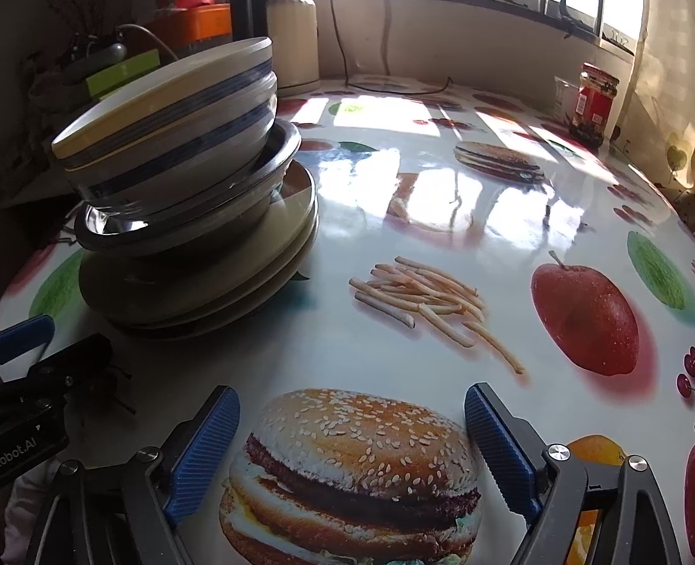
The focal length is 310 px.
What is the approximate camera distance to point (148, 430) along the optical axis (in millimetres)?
104

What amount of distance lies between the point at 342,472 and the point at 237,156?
0.124 m

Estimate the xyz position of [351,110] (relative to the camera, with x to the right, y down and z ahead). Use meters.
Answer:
(0.005, -0.221, 0.357)

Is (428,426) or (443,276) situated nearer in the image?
(428,426)

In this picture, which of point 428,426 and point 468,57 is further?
point 468,57

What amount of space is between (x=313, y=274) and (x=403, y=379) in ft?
0.238

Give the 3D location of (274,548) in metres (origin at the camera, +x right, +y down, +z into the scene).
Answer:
(-0.025, 0.090, 0.075)

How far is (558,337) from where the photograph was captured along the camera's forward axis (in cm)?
13.0

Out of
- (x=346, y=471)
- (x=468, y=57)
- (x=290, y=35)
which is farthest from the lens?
(x=468, y=57)

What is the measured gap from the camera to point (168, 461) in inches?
2.52

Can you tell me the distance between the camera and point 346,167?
9.56 inches

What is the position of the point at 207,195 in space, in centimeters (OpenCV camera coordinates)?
(-5.5, -3.5, 11.1)

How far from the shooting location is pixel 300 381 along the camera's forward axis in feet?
0.400

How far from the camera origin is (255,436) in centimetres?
10.5

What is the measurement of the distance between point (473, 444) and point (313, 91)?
0.531 meters

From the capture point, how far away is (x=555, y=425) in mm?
100

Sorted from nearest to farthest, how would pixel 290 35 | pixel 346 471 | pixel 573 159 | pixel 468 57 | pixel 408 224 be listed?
pixel 346 471 → pixel 408 224 → pixel 573 159 → pixel 290 35 → pixel 468 57

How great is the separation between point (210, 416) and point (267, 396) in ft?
0.105

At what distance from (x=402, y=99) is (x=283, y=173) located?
36.8 centimetres

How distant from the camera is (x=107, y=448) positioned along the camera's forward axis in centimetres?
9.5

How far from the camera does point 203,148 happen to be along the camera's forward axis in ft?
0.307

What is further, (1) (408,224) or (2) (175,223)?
(1) (408,224)

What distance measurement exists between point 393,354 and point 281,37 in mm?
490
